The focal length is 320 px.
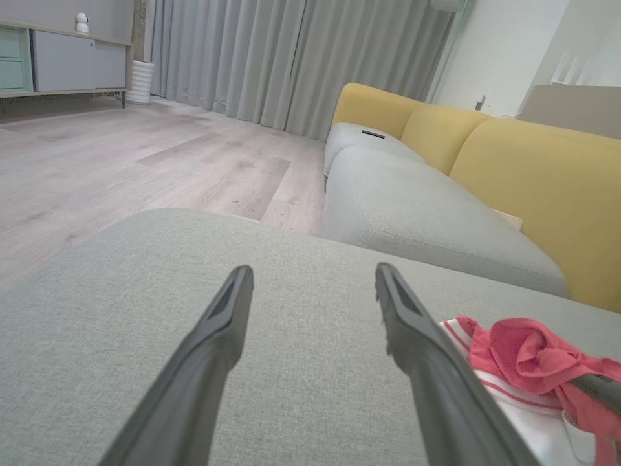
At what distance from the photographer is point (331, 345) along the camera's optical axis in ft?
0.911

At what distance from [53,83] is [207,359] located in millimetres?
2508

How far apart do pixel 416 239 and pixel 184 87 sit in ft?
12.231

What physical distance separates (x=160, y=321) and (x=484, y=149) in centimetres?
152.8

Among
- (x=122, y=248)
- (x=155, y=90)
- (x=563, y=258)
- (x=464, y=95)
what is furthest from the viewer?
(x=155, y=90)

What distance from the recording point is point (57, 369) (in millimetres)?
207

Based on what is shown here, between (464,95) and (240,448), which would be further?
(464,95)

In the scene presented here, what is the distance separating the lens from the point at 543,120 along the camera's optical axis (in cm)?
154.4

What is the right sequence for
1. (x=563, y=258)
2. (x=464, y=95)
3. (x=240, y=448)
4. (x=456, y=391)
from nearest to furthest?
(x=456, y=391) → (x=240, y=448) → (x=563, y=258) → (x=464, y=95)

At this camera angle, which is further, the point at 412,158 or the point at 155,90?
the point at 155,90

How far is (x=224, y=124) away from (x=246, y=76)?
0.780 metres

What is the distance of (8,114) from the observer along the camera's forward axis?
179.6 cm

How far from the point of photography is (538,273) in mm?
734

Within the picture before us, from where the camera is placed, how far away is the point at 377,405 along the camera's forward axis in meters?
0.235

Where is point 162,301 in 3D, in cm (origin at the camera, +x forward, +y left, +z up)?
(28.5, 13.5, -6.3)

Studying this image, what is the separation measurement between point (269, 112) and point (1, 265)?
327.8 centimetres

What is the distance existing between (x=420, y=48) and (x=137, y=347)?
156.20 inches

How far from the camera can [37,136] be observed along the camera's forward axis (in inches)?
62.92

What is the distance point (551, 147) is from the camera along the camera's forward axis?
3.364 feet

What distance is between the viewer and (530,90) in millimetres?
1715

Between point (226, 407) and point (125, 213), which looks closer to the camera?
point (226, 407)

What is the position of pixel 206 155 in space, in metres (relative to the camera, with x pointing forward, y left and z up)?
(2.043, 0.663, 0.493)

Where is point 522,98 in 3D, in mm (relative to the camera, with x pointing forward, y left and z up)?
(1745, -1179, 746)
